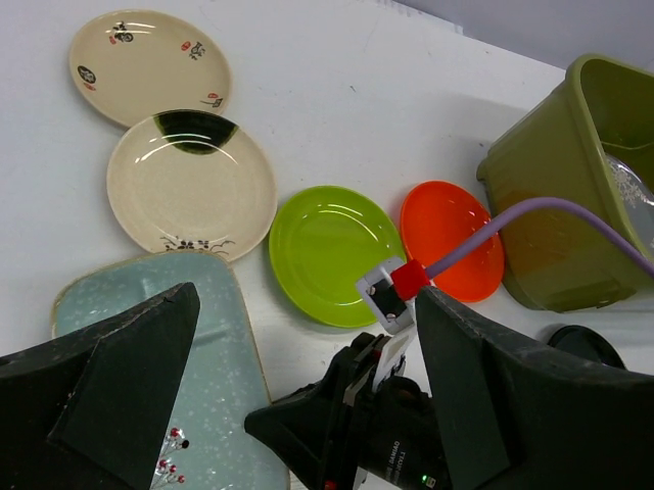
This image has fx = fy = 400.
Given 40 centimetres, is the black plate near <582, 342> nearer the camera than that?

No

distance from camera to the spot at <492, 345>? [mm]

87 millimetres

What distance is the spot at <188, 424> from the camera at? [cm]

31.0 centimetres

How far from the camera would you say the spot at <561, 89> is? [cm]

41.5 centimetres

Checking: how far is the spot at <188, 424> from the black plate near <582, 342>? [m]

0.468 metres

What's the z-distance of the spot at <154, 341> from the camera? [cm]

11.5 centimetres

